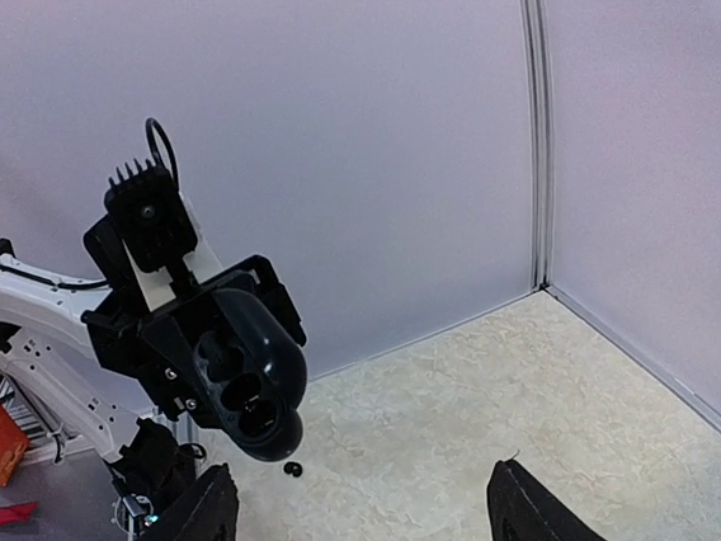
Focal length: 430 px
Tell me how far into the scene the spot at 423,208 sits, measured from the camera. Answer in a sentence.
Measured from the camera, the spot at 423,208 is 71.5 cm away.
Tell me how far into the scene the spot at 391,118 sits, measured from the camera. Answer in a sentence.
Measured from the camera, the spot at 391,118 is 62.9 cm away.
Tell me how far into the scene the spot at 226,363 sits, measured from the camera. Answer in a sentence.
Measured from the camera, the spot at 226,363 is 15.0 cm away.
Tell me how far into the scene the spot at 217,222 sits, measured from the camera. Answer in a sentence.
Measured from the camera, the spot at 217,222 is 60.8 cm away.
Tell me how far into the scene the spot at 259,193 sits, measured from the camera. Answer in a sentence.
Measured from the camera, the spot at 259,193 is 61.2 cm away.
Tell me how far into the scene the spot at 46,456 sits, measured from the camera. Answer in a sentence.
Measured from the camera, the spot at 46,456 is 62.0 cm away.
